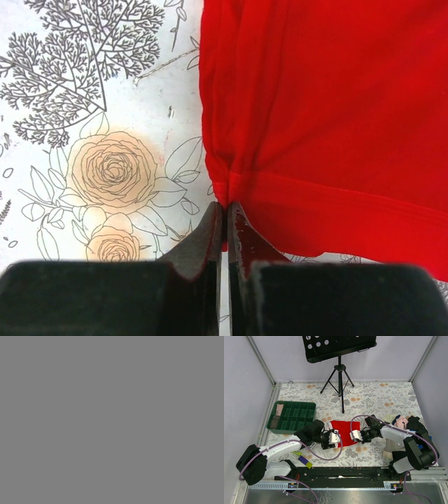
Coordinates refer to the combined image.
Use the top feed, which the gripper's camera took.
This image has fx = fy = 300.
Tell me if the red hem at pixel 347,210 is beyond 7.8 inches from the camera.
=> No.
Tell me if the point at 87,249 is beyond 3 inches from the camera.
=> Yes.
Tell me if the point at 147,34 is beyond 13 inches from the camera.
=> No.
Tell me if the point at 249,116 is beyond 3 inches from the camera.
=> Yes.
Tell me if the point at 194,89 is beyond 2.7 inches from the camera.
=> Yes.
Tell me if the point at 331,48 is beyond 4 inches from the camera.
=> Yes.
